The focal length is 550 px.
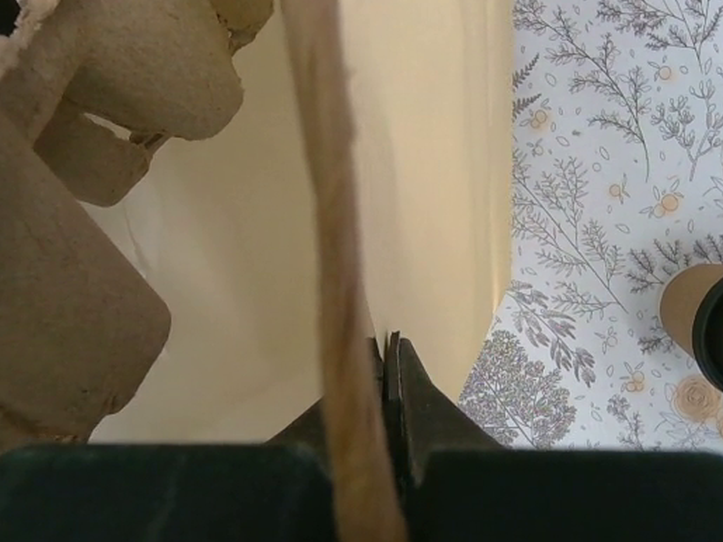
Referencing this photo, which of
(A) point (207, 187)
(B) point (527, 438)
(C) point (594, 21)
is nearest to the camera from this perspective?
(A) point (207, 187)

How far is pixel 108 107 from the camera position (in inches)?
4.52

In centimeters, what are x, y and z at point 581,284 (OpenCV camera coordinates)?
(16.9, 1.0, 41.4)

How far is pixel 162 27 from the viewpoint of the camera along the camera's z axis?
0.348ft

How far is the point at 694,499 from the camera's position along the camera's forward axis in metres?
0.03

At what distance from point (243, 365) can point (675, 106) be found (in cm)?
35.3

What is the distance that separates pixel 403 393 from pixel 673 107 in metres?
0.39

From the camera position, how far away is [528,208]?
409 millimetres

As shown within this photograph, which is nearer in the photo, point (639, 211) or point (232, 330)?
point (232, 330)

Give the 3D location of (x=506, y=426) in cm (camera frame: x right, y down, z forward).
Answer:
(11.7, 12.5, 43.6)

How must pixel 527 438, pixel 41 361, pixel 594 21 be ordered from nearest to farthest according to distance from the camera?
pixel 41 361, pixel 594 21, pixel 527 438

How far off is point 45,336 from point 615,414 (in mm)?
439

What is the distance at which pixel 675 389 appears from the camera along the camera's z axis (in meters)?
0.42

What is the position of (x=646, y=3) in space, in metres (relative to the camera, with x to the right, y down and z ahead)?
(0.203, -0.191, 0.380)

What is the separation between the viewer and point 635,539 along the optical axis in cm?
3.0

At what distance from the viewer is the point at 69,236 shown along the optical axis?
0.275ft

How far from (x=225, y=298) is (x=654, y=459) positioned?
0.23m

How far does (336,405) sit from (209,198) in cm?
17.1

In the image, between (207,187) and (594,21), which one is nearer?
(207,187)

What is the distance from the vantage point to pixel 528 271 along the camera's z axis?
0.42 metres

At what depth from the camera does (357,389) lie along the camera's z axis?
4.09 inches
